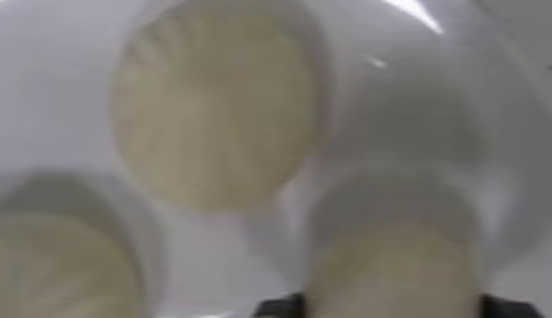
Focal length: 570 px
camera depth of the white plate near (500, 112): 0.235 metres
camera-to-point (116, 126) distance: 0.244 metres
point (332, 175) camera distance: 0.245 metres
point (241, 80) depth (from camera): 0.232 metres
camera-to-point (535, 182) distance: 0.234 metres
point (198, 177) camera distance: 0.235 metres
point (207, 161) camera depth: 0.234 metres
